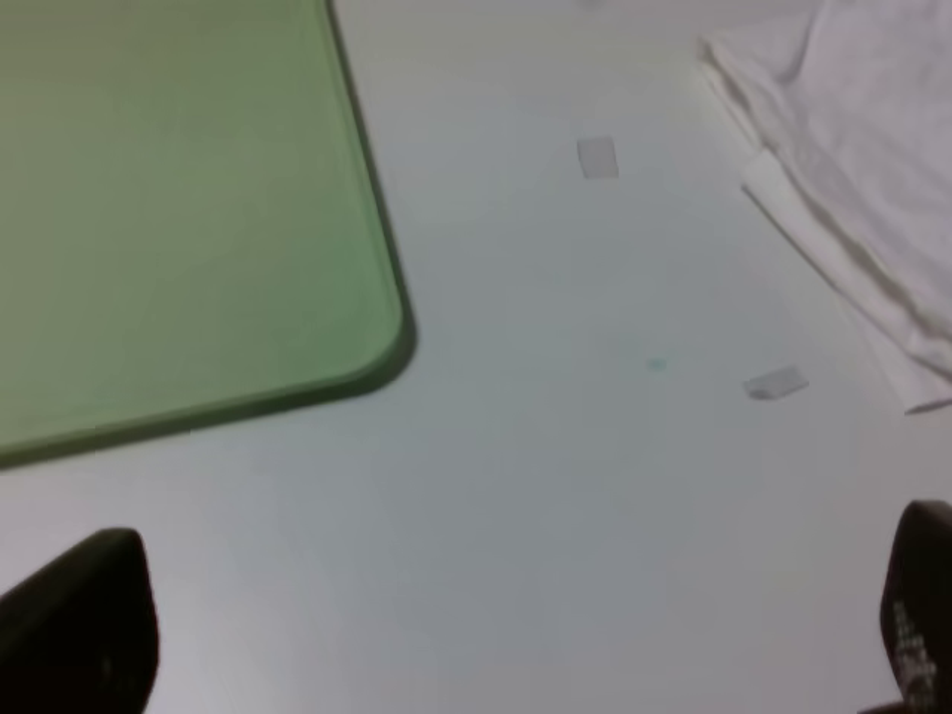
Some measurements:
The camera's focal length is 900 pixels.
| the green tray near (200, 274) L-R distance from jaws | Left 138 mm. |
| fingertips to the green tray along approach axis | 317 mm. |
